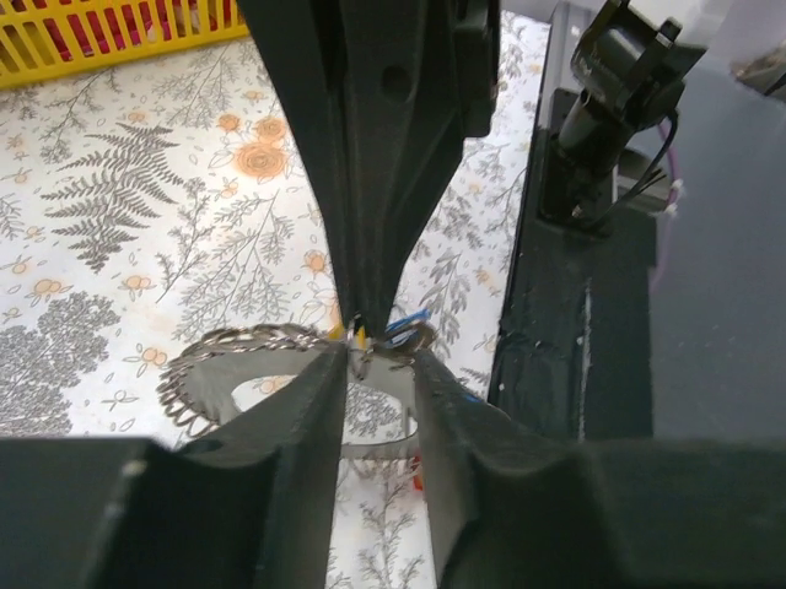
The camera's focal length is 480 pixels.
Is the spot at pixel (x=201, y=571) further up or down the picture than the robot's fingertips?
down
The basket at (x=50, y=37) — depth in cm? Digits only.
40.1
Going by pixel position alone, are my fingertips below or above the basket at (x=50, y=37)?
below
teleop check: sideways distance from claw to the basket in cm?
28.1 left
